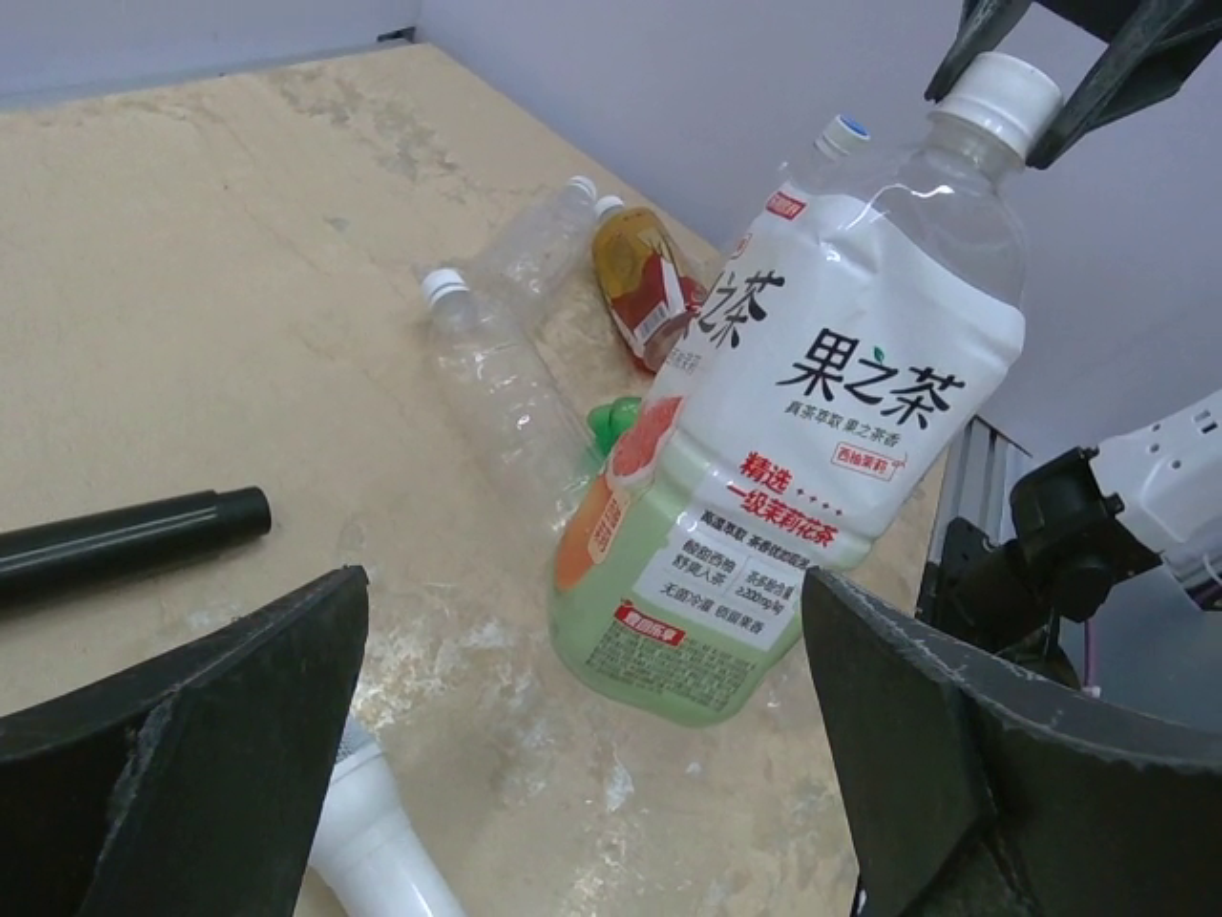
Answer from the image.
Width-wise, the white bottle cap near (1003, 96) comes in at 2.7 cm.
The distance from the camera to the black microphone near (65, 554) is 30.1 cm.
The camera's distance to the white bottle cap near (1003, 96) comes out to 20.3 cm.
